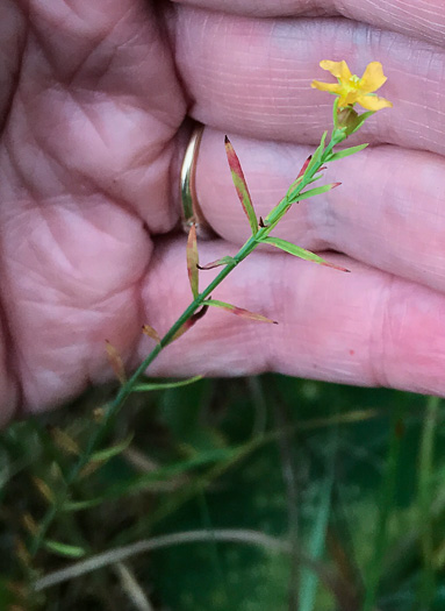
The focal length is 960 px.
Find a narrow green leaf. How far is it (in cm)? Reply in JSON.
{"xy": [241, 185], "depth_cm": 15.2}
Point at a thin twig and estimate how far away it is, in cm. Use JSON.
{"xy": [174, 540], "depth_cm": 22.8}
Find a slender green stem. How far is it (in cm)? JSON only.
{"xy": [172, 334], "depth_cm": 16.3}
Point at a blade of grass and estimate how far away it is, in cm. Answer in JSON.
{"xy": [426, 502], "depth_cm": 22.8}
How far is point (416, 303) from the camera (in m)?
0.21
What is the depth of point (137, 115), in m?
0.21
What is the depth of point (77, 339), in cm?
22.3
